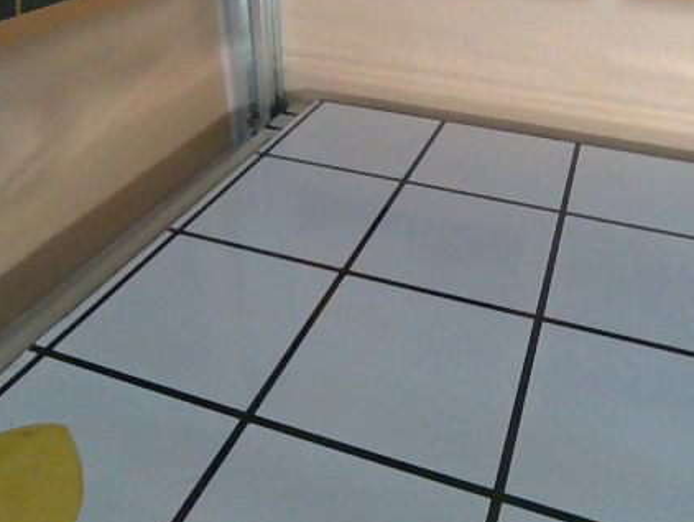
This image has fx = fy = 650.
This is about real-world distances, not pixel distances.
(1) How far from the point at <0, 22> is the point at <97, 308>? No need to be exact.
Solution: 15 centimeters
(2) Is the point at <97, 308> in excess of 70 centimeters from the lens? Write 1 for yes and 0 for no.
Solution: 0
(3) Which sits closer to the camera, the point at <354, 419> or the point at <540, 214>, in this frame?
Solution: the point at <354, 419>
